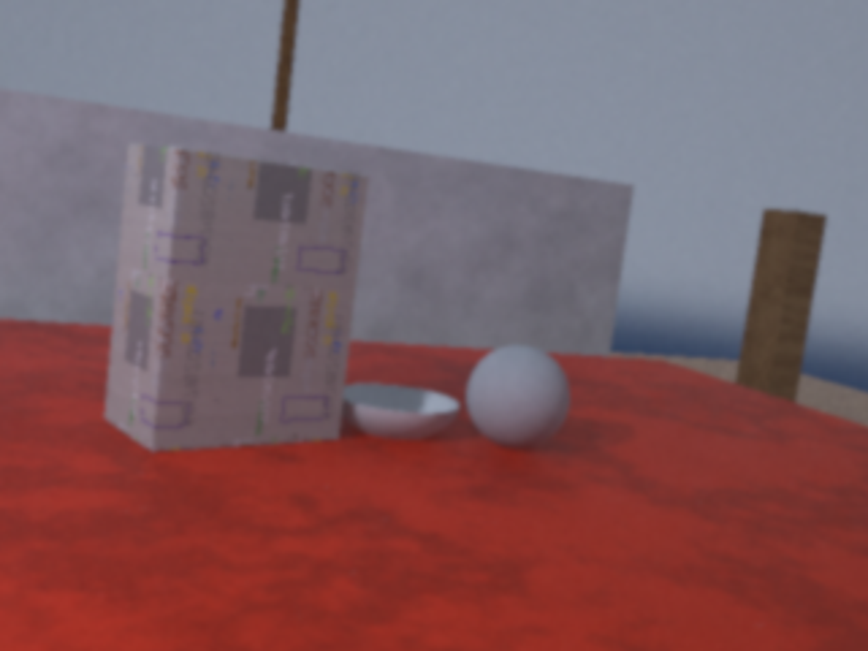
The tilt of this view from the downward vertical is 83 deg.
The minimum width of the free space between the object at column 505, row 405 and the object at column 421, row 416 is 0.6 centimeters.
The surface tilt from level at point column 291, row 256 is 90 deg.
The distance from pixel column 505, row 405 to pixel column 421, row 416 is 5.2 centimeters.
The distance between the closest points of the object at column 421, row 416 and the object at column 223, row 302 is 1.1 centimeters.
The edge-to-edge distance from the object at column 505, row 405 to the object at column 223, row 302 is 8.2 centimeters.
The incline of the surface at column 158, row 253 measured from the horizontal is 89 deg.
